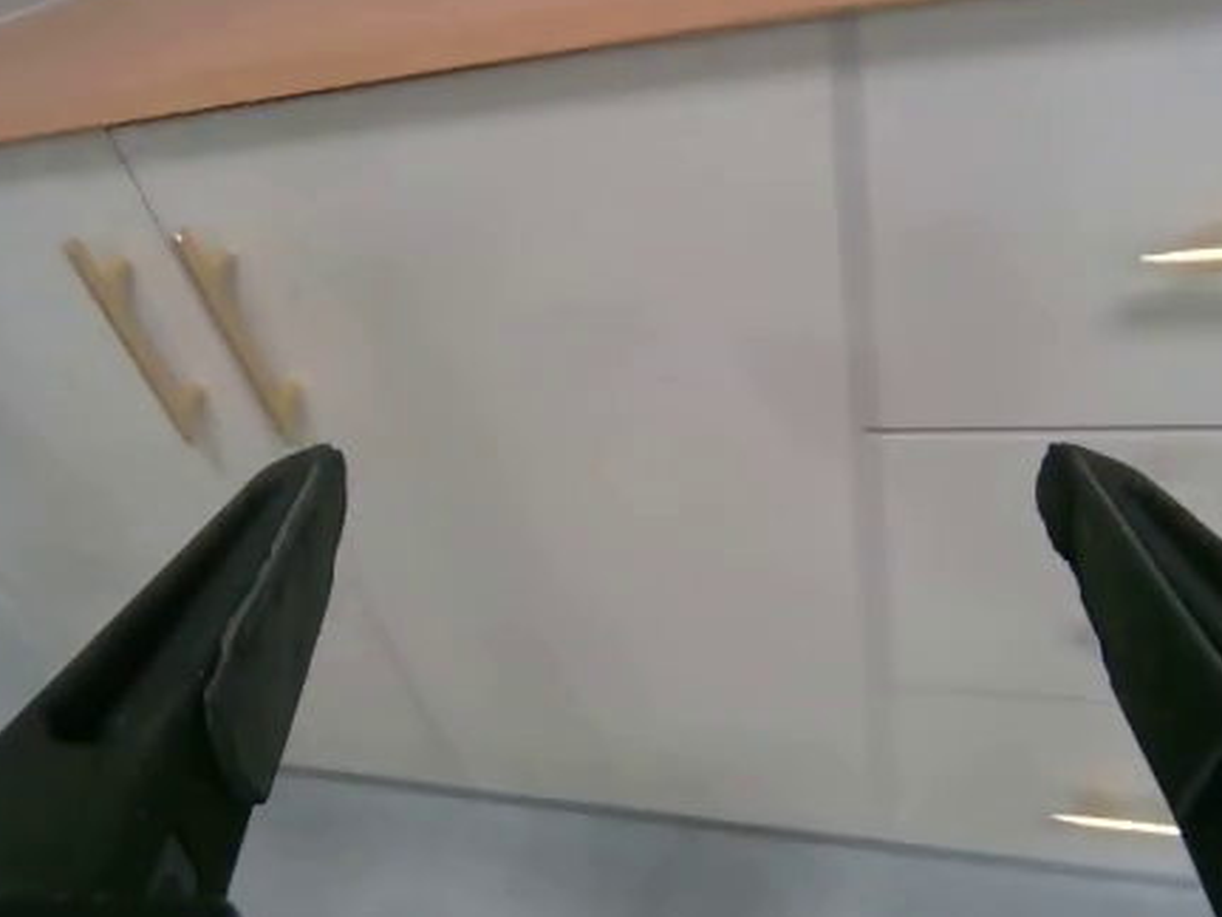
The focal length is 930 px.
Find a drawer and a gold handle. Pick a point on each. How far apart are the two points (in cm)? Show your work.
Drawer: at (1107, 120), depth ≈ 38.6 cm
Gold handle: at (103, 275), depth ≈ 56.0 cm
Difference in the image plane ≈ 52.3 cm
Depth difference = 56.0 − 38.6 = 17.4 cm
Distance = √(difference in the image plane² + depth difference²) = √(52.3² + 17.4²) = 55.1 cm
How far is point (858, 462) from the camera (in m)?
0.525
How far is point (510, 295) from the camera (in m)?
0.506
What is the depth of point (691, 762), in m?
0.744
